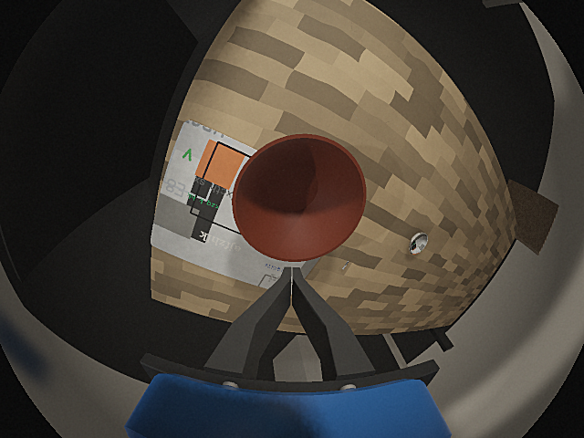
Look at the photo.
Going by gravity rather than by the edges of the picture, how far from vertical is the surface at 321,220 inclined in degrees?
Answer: approx. 32°
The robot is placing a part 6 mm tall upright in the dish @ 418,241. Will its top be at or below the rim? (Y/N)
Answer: Y
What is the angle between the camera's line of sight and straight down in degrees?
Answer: approx. 28°
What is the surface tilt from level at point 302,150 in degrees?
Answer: approx. 59°
